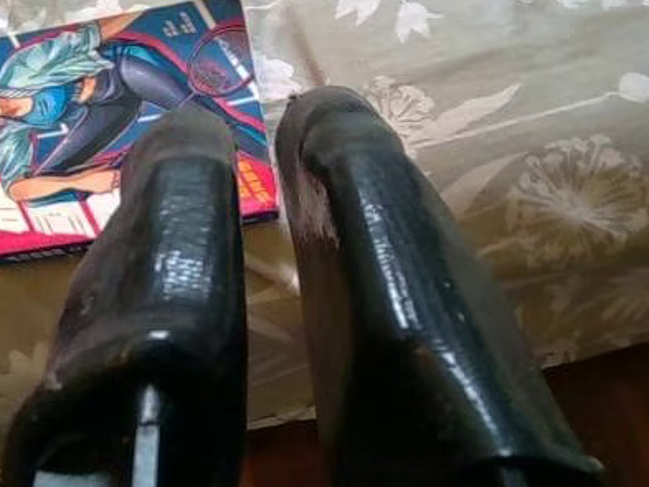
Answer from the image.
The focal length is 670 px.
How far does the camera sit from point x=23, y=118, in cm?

36.0 cm.

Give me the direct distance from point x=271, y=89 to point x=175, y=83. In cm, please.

5.6 cm.

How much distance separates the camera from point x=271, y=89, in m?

0.390 m.

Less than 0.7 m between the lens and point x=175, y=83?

Yes.

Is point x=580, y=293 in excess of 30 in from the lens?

No.

